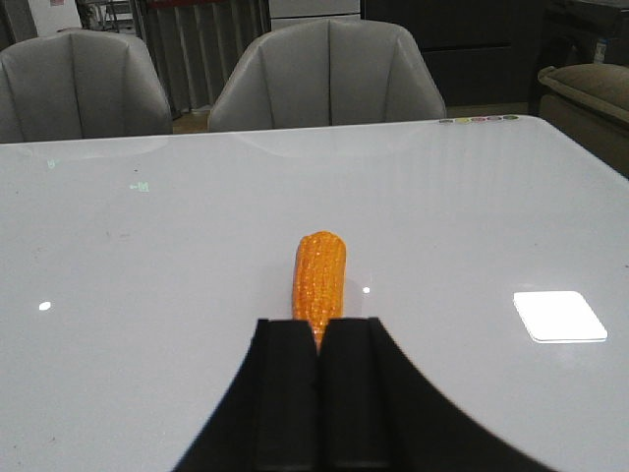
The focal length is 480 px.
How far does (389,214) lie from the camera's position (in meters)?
0.573

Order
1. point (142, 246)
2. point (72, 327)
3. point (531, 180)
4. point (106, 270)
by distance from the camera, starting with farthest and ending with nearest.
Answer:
point (531, 180), point (142, 246), point (106, 270), point (72, 327)

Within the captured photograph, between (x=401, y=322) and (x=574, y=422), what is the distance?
13.7cm

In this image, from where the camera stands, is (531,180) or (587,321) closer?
(587,321)

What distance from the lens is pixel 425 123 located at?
35.29 inches

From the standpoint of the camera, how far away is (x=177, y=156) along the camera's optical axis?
80.6 centimetres

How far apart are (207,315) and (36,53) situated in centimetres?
106.4

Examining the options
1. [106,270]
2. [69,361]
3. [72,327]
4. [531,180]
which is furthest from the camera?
[531,180]

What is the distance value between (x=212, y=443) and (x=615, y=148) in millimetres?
1458

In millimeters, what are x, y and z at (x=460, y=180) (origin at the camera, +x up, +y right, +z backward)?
(59, 201, -654)

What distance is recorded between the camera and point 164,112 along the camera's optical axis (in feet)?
3.644

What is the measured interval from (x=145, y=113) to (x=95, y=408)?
2.977 feet

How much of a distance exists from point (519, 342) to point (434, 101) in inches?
27.01

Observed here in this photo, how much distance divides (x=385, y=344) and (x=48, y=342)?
14.98 inches

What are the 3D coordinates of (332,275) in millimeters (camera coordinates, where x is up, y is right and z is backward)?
(-42, 17, -396)

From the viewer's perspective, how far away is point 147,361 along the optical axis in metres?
0.376

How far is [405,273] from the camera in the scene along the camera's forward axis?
462mm

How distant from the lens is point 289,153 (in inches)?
31.18

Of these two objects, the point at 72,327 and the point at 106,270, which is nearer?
the point at 72,327

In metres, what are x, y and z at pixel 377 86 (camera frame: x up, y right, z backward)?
(0.294, 0.141, -1.029)

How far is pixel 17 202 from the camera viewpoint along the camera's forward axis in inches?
26.24

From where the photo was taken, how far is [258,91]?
105.4cm
